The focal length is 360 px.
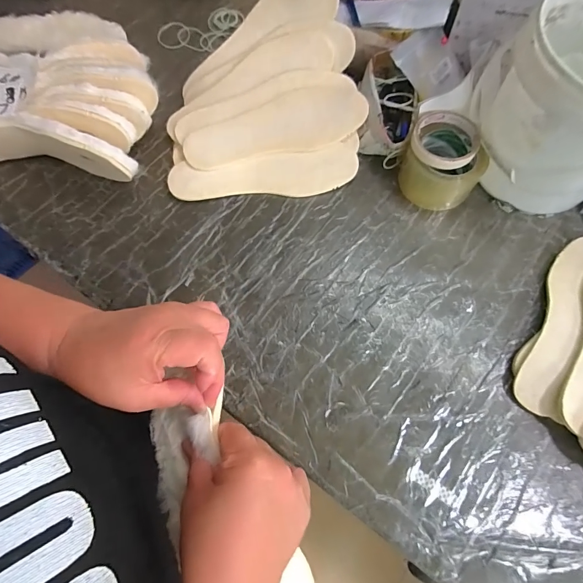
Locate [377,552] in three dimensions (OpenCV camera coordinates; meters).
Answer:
(0.251, 0.766, 1.068)

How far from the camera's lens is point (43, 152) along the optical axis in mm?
547

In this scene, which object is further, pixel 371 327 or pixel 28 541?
pixel 371 327

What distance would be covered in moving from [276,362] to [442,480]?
23.0cm

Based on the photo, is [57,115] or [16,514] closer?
[16,514]

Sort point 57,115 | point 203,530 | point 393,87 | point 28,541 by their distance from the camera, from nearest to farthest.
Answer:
1. point 28,541
2. point 203,530
3. point 57,115
4. point 393,87

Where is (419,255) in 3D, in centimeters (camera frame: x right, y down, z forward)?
(17.6, -4.9, 50.4)

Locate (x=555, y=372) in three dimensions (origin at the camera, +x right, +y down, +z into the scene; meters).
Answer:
(0.308, 0.095, 0.425)

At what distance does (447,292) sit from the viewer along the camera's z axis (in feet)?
1.593

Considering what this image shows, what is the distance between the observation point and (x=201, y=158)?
541mm

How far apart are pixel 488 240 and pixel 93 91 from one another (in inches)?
22.49

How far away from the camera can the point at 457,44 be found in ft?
1.792

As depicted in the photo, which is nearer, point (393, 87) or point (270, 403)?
point (270, 403)

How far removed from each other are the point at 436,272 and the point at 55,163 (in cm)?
59.1

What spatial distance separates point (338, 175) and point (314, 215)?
2.77 inches

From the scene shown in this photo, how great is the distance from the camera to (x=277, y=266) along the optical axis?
1.658 feet

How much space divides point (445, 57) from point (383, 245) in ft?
0.985

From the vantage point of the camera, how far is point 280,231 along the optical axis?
52.4 centimetres

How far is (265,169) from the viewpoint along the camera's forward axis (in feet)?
1.784

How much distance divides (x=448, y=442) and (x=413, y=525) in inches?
3.85

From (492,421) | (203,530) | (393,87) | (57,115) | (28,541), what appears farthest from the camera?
(393,87)

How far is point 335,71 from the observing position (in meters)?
0.558

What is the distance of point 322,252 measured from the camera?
1.681ft
